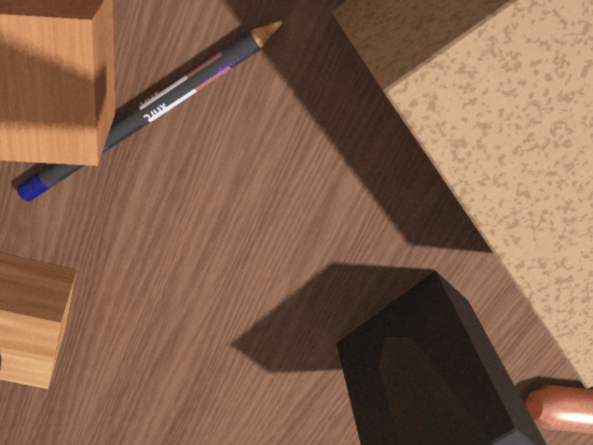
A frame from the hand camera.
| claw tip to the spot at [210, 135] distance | 151 mm |
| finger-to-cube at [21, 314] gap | 155 mm |
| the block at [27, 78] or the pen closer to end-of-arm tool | The block |
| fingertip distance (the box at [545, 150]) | 116 mm |
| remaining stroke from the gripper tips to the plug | 122 mm |
